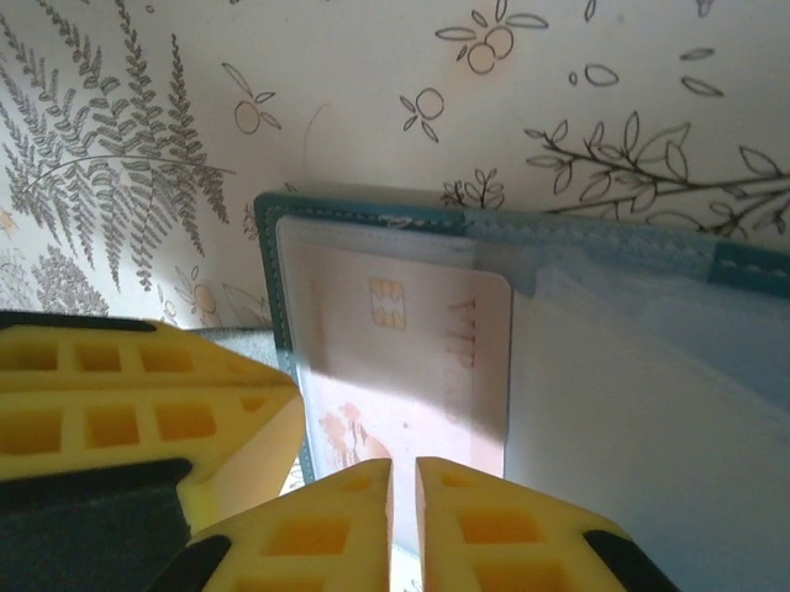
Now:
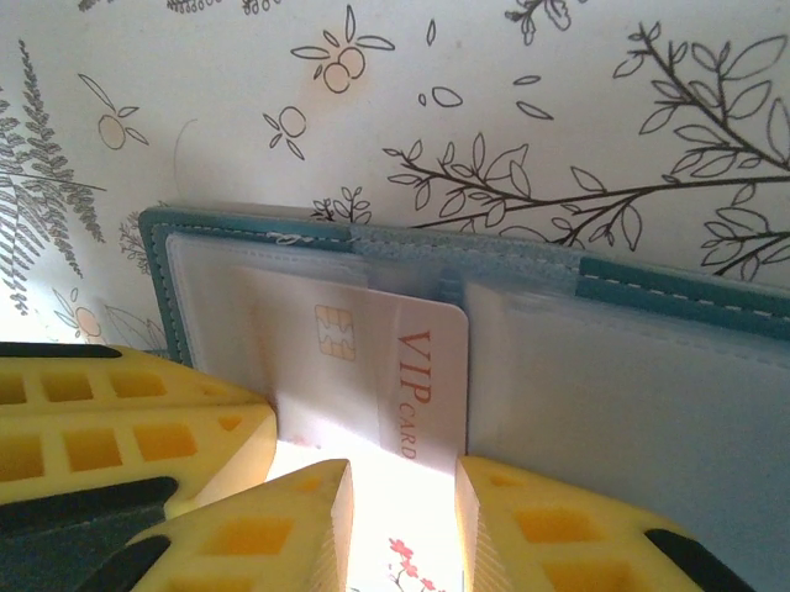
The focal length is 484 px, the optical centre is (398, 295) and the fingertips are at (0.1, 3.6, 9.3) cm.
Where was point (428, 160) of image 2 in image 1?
[573, 142]
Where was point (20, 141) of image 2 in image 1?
[162, 127]
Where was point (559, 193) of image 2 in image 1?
[723, 175]
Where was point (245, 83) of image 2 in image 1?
[384, 66]
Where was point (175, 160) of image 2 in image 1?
[306, 144]
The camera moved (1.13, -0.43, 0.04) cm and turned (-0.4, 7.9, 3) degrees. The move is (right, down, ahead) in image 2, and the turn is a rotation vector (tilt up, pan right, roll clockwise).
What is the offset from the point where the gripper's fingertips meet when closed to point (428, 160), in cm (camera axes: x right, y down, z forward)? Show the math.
In image 1: (573, 142)
Lens distortion: small
With the camera's turn undone = (573, 142) rotated by (0.4, -7.9, -3) degrees = (493, 137)
Shift in x = 493 − 428 = 65 px
Pixels from centre = 493 − 398 = 95 px
Depth = (focal length × move right − pixels from centre × move ahead) / shift = (484 × 1.13 − 95 × 0.04) / 65 = (546.92 − 3.8) / 65 = 543.12 / 65 = 8.4 cm
Right of the camera = (x − centre x) × depth / focal length = (428 − 398) × 8.4 / 484 = 0.5 cm
Down from the camera = (y − centre y) × depth / focal length = (160 − 295) × 8.4 / 484 = -2.3 cm
From the fingertips = (right, down, depth) − fingertips = (0.5, -2.3, 8.4) − (0.1, 3.6, 9.3) = (0.4, -5.9, -0.9) cm
Would closing now pinch that exact spot? no
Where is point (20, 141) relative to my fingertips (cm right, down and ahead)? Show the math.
In image 1: (162, 127)
Lens distortion: small
With the camera's turn undone = (162, 127) rotated by (0.4, -7.9, -3) degrees = (62, 124)
Shift in x = 62 − 20 = 42 px
Pixels from centre = 62 − 398 = -336 px
Depth = (focal length × move right − pixels from centre × move ahead) / shift = (484 × 1.13 − (-336) × 0.04) / 42 = (546.92 − (-13.44)) / 42 = 560.36 / 42 = 13.3 cm
Right of the camera ≈ -10.6 cm
Down from the camera ≈ -4.3 cm
From the fingertips = (right, down, depth) − fingertips = (-10.6, -4.3, 13.3) − (0.1, 3.6, 9.3) = (-10.7, -7.9, 4.0) cm
Would closing now pinch that exact spot? no
